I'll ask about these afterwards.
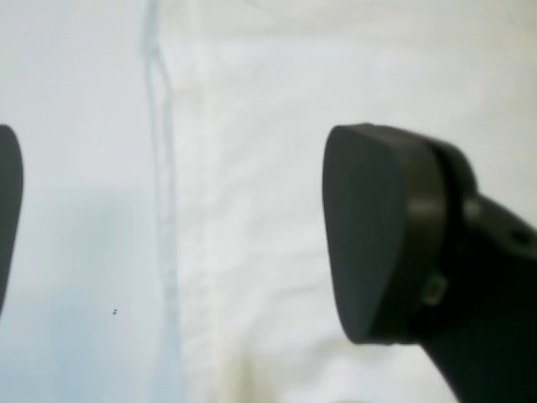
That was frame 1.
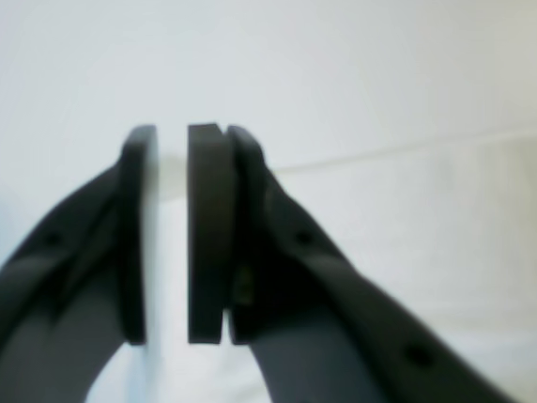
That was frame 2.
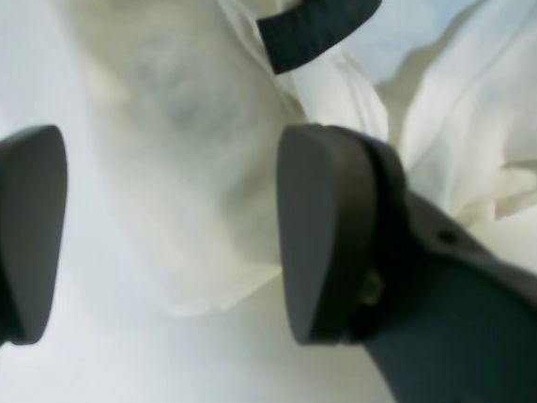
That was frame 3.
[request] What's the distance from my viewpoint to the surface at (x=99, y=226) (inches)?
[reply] 7.6 inches
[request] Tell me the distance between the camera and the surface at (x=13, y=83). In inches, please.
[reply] 7.2 inches
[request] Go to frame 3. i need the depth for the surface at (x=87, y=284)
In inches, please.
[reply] 7.6 inches
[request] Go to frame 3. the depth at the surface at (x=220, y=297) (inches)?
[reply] 7.7 inches
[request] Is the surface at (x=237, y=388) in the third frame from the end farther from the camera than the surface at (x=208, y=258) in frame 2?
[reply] Yep
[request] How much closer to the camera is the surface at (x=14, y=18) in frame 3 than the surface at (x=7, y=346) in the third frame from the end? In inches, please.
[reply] 2.8 inches
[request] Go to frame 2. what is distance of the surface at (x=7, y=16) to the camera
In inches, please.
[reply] 8.5 inches
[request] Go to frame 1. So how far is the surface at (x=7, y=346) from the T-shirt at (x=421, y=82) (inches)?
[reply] 9.2 inches
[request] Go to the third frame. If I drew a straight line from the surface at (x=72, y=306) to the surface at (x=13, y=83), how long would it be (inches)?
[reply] 3.5 inches
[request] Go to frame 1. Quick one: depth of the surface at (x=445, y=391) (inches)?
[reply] 8.2 inches
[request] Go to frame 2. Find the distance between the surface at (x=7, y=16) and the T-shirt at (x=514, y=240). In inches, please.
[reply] 9.3 inches
